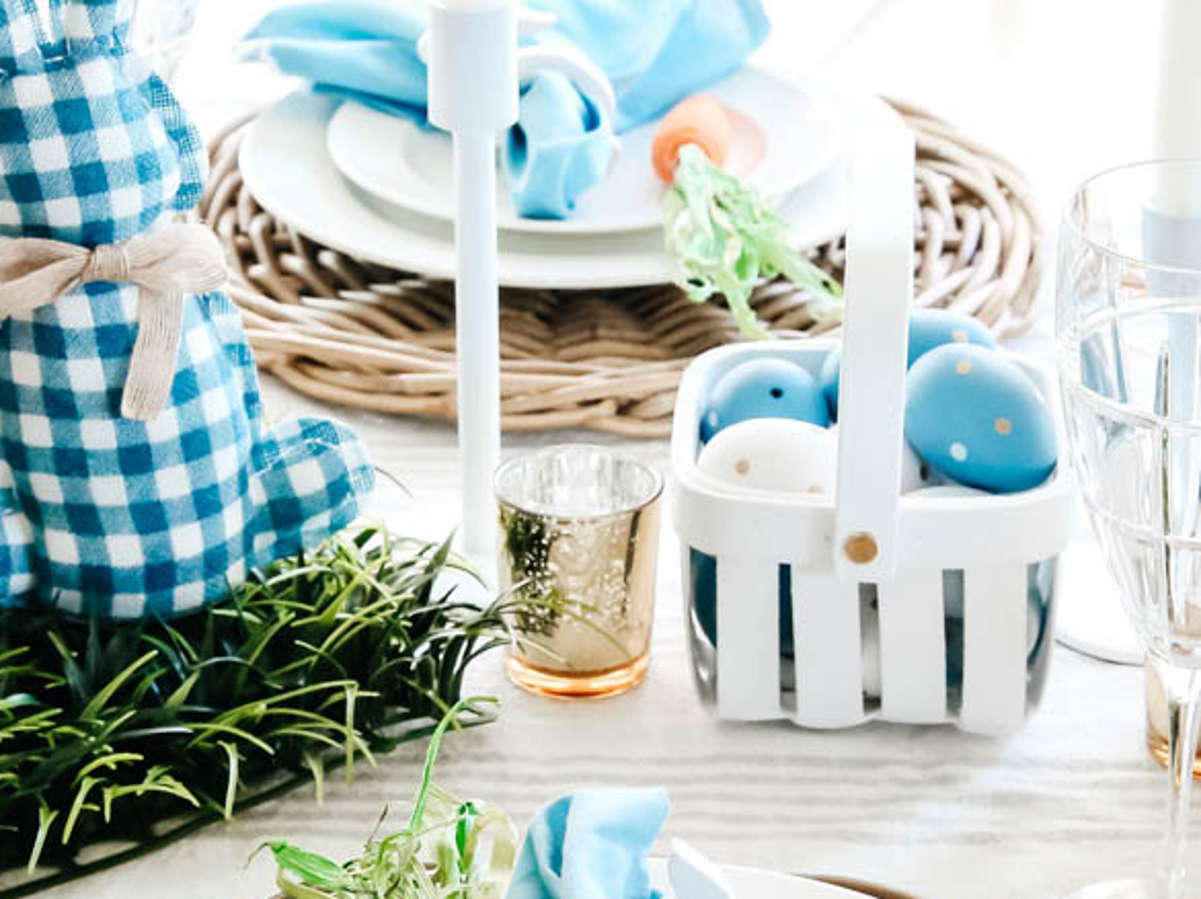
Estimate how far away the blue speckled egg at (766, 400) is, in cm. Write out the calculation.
Opposite edges: (699, 423), (832, 404)
True span ≈ 4.9 cm
Apparent span = √((832 - 699)² + (423 - 404)²) = 134 px
Focal length ≈ 2840 px
Depth = focal length · true span / apparent span = 2840 · 4.9 / 134 = 103.9 cm
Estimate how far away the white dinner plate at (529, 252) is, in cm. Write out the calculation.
Opposite edges: (239, 149), (842, 233)
True span ≈ 27.9 cm
Apparent span = √((842 - 239)² + (233 - 149)²) = 609 px
Depth = focal length · true span / apparent span = 2840 · 27.9 / 609 = 130.1 cm
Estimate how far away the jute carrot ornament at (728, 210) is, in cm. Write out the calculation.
Opposite edges: (693, 97), (833, 313)
True span ≈ 11.0 cm
Apparent span = √((833 - 693)² + (313 - 97)²) = 257 px
Depth = focal length · true span / apparent span = 2840 · 11.0 / 257 = 121.6 cm
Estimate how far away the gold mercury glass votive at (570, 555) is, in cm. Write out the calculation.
Opposite edges: (579, 444), (579, 697)
True span ≈ 9.1 cm
Apparent span = 697 - 444 = 253 px
Depth = focal length · true span / apparent span = 2840 · 9.1 / 253 = 102.2 cm
